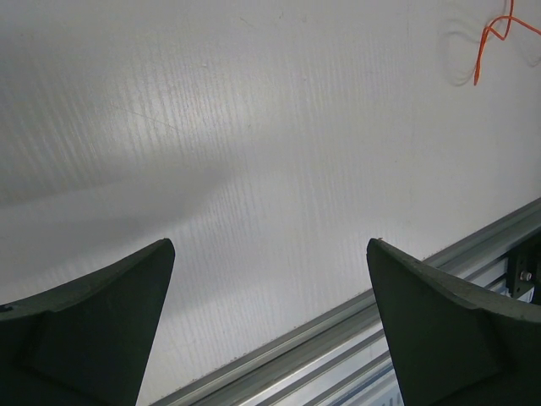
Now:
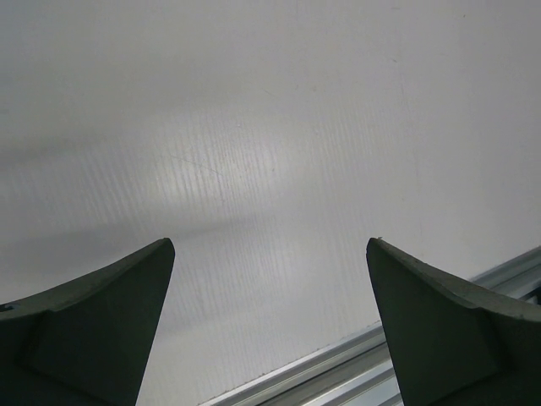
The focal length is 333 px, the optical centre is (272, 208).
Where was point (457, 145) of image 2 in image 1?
[460, 99]
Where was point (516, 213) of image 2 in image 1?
[506, 175]
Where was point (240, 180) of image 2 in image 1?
[207, 139]
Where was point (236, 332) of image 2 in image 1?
[204, 317]
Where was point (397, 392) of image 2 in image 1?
[372, 358]
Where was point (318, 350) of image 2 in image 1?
[295, 327]
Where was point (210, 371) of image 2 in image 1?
[175, 360]
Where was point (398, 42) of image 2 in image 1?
out of view
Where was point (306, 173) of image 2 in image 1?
[289, 130]
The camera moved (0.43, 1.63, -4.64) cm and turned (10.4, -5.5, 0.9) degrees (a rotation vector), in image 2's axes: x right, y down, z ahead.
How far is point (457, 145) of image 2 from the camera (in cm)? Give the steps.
In image 1: (460, 99)
Lens distortion: small
Without the rotation = (460, 99) rotated by (-10.4, 5.5, -0.9) degrees = (494, 155)
Disparity in x = 494 − 457 = 37 px
Pixels from centre = 494 − 272 = 222 px
Depth = (focal length × move right − pixels from centre × move ahead) ÷ disparity = (333 × 0.43 − 222 × (-4.64)) ÷ 37 = (143.19 − (-1030.08)) ÷ 37 = 1173.27 ÷ 37 = 31.7 cm
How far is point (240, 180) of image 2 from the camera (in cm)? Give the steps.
In image 1: (207, 139)
Lens distortion: small
Without the rotation = (207, 139) rotated by (-10.4, 5.5, -0.9) degrees = (240, 202)
Disparity in y = 202 − 180 = 22 px
Pixels from centre = 202 − 208 = -6 px
Depth = (focal length × move down − pixels from centre × move ahead) ÷ disparity = (333 × 1.63 − (-6) × (-4.64)) ÷ 22 = (542.79 − 27.84) ÷ 22 = 514.95 ÷ 22 = 23.4 cm
